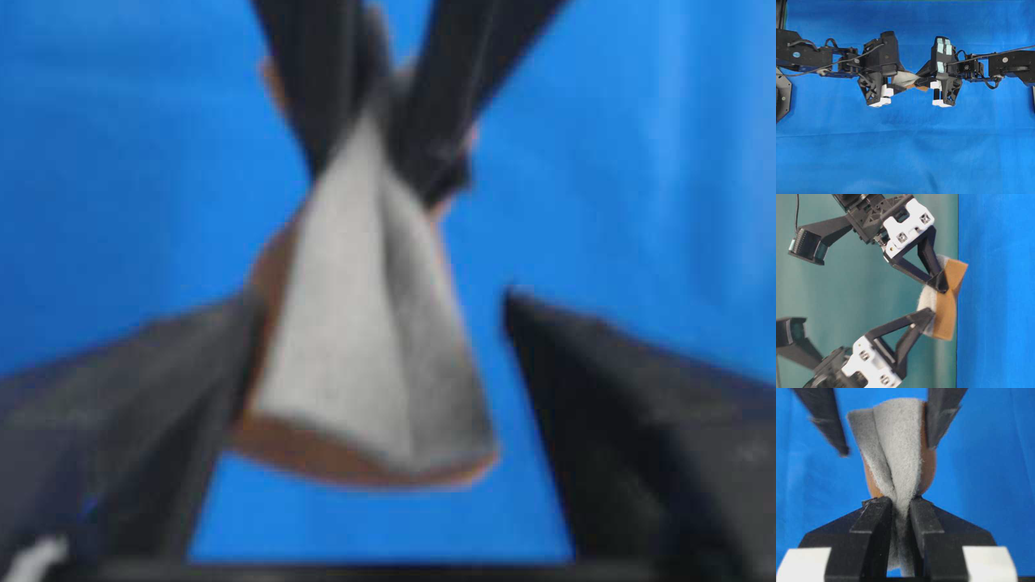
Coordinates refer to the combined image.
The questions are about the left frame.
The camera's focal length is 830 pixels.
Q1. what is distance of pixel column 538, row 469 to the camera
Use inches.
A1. The camera is 11.9 inches from pixel column 538, row 469.

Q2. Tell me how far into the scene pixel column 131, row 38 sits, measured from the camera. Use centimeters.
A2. I'd estimate 32.8 centimeters.

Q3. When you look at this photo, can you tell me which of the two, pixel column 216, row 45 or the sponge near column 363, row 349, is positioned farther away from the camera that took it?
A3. The more distant is pixel column 216, row 45.

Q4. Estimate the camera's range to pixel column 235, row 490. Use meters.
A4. I'd say 0.296 meters.

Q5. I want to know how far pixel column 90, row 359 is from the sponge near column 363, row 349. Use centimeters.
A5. approx 4.4 centimeters

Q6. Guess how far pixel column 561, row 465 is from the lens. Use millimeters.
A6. 136 millimeters.

